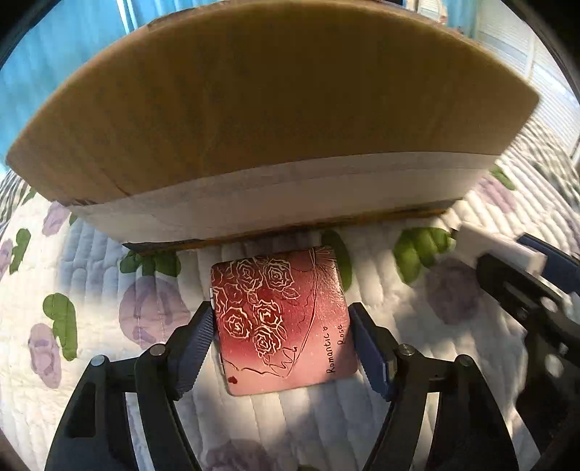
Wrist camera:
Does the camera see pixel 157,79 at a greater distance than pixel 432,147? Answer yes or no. No.
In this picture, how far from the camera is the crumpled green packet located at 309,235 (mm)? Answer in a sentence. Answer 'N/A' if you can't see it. N/A
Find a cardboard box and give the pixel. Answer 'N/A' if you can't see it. 276,120
